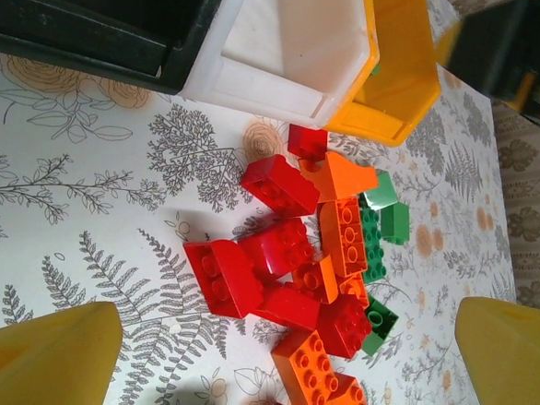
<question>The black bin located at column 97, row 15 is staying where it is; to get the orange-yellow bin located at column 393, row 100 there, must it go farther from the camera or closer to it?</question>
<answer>closer</answer>
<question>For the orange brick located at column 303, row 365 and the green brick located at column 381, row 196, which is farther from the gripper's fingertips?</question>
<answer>green brick</answer>
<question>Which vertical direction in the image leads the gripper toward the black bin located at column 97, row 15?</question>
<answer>up</answer>
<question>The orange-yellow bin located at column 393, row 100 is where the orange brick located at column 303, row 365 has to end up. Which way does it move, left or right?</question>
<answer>right</answer>
